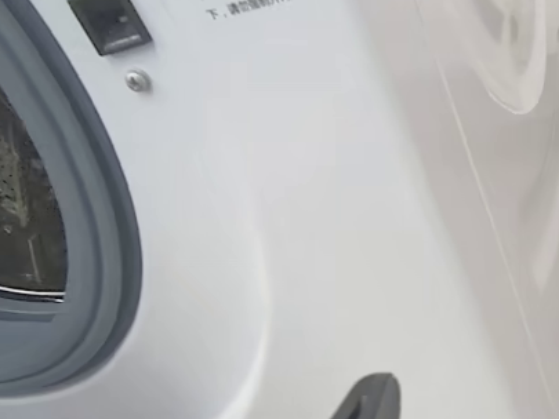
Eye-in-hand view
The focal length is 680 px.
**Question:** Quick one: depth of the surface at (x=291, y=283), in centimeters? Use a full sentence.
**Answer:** In camera coordinates, the surface at (x=291, y=283) has a depth of 29.1 cm.

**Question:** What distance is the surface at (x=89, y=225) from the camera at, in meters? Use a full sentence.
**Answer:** Measured from the camera, the surface at (x=89, y=225) is 0.337 m away.

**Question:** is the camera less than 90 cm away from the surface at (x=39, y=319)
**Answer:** Yep.

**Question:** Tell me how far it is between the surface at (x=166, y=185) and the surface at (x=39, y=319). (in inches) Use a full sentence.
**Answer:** distance from the surface at (x=166, y=185) to the surface at (x=39, y=319) is roughly 7.4 in

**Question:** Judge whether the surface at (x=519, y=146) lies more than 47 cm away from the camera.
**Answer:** Nope.

